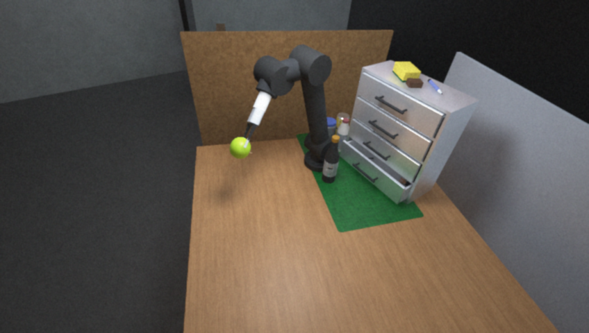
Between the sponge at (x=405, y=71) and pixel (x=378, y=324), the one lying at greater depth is the sponge at (x=405, y=71).
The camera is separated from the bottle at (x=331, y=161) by 115.6 cm.
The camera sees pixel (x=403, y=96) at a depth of 99.3 cm.
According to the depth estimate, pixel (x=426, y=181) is 113.7 cm from the camera.
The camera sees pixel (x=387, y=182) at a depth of 115.4 cm.
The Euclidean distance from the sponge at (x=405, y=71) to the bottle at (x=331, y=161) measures 43.3 cm.
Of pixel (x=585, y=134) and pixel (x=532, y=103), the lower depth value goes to pixel (x=585, y=134).
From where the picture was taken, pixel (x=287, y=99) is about 164.8 cm away.
